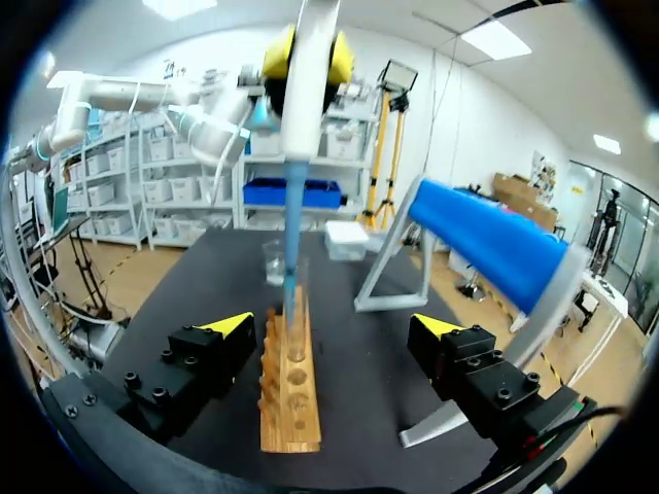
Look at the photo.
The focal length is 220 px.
I'm trying to tell which is farther from the camera, the spot at <249, 274> or the spot at <216, 313>. spot at <249, 274>
Find the distance between the spot at <249, 274> and the spot at <371, 232>. (Unit: centimetres) Just the number. 44.0
What's the z-distance of the spot at <422, 95> from the camera (centimetres)? Just the number. 200.1
Find the distance between the spot at <324, 378> and the camera. (Unit: centimetres) Just the number. 27.4
Compute the norm of the vector from the spot at <216, 313> to the spot at <486, 218>. (Unit: centimetres) Just the number. 45.8
Which object, the spot at <435, 165> or the spot at <486, 218>, has more distance to the camera? spot at <435, 165>
